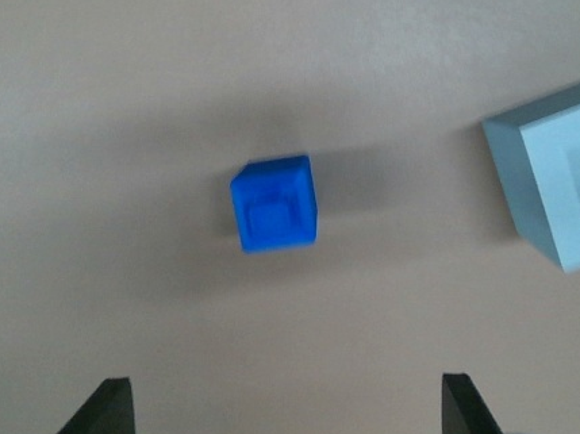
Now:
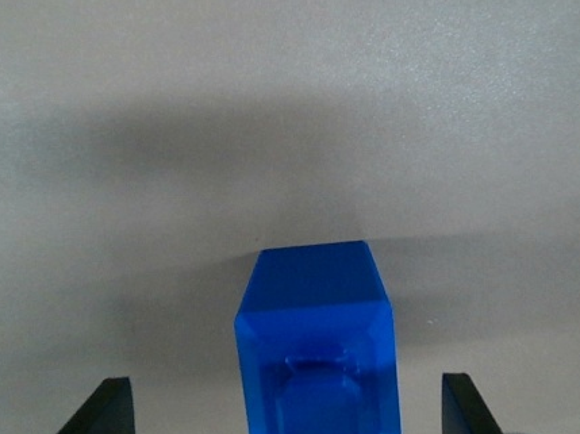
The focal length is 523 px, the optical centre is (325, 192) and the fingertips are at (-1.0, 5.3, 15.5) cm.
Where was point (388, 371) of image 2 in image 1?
[305, 202]
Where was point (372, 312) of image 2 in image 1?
[296, 172]
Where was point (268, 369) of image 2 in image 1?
[246, 205]
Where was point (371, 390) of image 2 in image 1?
[292, 208]
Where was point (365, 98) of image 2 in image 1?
[300, 71]
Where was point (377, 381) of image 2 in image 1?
[295, 204]
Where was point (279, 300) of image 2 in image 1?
[250, 172]
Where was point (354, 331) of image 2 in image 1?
[287, 182]
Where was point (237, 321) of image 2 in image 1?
[231, 186]
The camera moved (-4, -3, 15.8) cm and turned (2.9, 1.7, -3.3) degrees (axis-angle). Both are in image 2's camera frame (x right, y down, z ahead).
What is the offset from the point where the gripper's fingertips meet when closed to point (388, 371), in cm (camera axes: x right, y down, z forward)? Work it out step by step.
Same point in image 1: (305, 202)
Lens distortion: small
With the camera's turn undone = (305, 202) rotated by (-2.9, -1.7, 3.3) degrees = (288, 227)
Disparity in y = 227 − 371 = -144 px
Pixels from centre = 227 − 192 = 35 px
Depth = (focal length × move down − pixels from centre × move ahead) / disparity = (523 × (-3) − 35 × 15.8) / (-144) = (-1569 − 553) / (-144) = -2122 / (-144) = 14.7 cm
Right of the camera = (x − centre x) × depth / focal length = (388 − 325) × 14.7 / 523 = 1.8 cm
Down from the camera = (y − centre y) × depth / focal length = (371 − 192) × 14.7 / 523 = 5.0 cm
Offset = (right, down, depth) − fingertips = (1.8, 5.0, 14.7) − (-1.0, 5.3, 15.5) = (2.8, -0.3, -0.8) cm
Between the fingers? maybe
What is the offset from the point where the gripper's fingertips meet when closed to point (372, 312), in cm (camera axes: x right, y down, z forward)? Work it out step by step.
Same point in image 1: (296, 172)
Lens distortion: small
With the camera's turn undone = (296, 172) rotated by (-2.9, -1.7, 3.3) degrees = (281, 196)
Disparity in y = 196 − 312 = -116 px
Pixels from centre = 196 − 192 = 4 px
Depth = (focal length × move down − pixels from centre × move ahead) / disparity = (523 × (-3) − 4 × 15.8) / (-116) = (-1569 − 63.2) / (-116) = -1632.2 / (-116) = 14.1 cm
Right of the camera = (x − centre x) × depth / focal length = (372 − 325) × 14.1 / 523 = 1.3 cm
Down from the camera = (y − centre y) × depth / focal length = (312 − 192) × 14.1 / 523 = 3.2 cm
Offset = (right, down, depth) − fingertips = (1.3, 3.2, 14.1) − (-1.0, 5.3, 15.5) = (2.3, -2.1, -1.4) cm
Between the fingers? no
